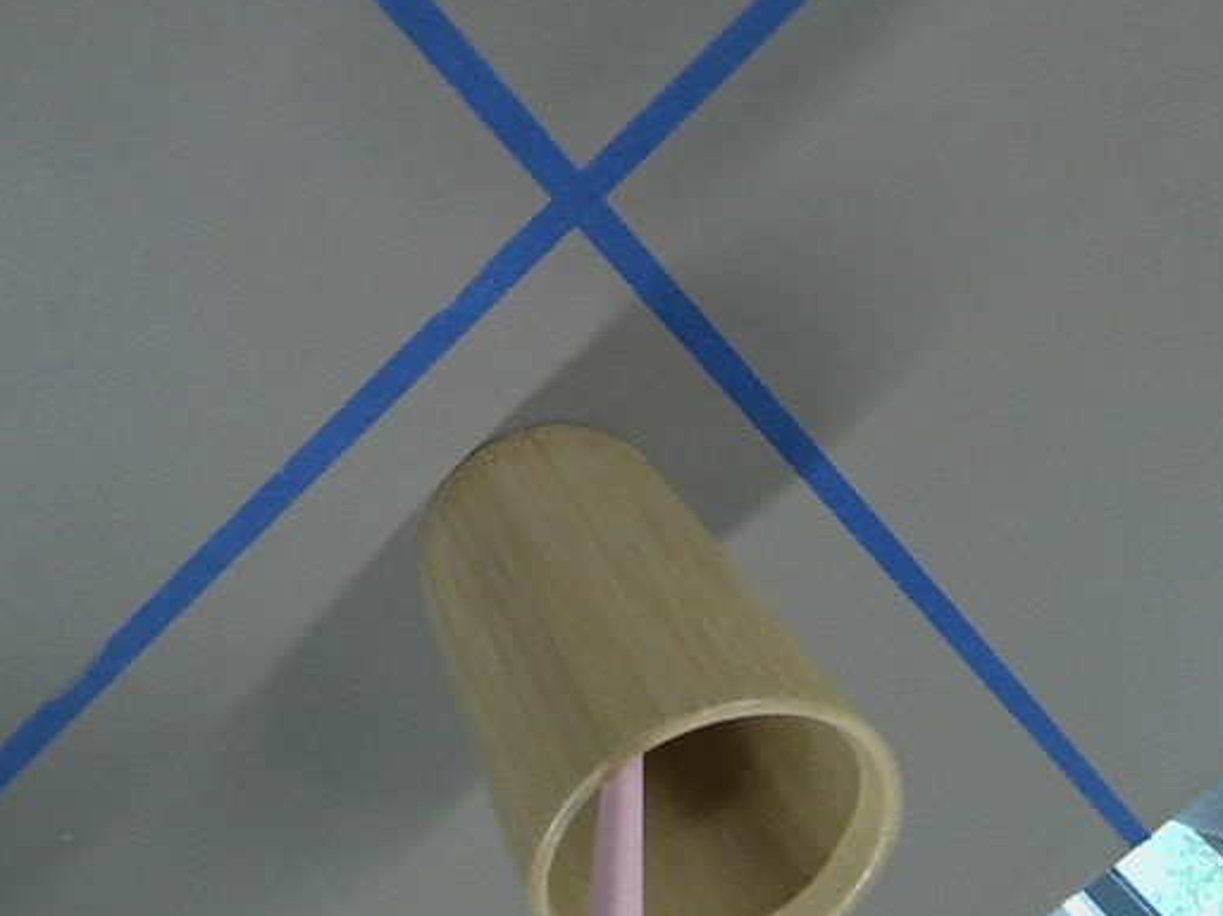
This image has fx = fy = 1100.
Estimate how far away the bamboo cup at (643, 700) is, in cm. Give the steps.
Actual span ≈ 7.1 cm
Endpoints: (483, 755), (796, 648)
Span in the image = sqrt((796 - 483)^2 + (755 - 648)^2) = 331 px
Distance = focal length * actual span / span in the image = 1100 * 7.1 / 331 = 23.6 cm
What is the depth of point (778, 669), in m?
0.216
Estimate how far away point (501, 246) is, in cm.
28.6
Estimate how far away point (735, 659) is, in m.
0.216
